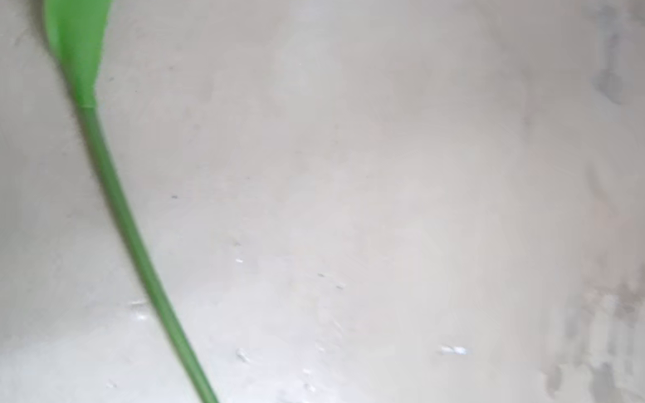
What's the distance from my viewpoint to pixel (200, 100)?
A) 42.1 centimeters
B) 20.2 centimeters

B

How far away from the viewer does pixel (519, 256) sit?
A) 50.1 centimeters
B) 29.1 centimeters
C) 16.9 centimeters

B

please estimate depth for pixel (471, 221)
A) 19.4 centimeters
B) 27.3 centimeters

B

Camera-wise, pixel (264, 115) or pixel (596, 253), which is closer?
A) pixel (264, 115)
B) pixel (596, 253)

A

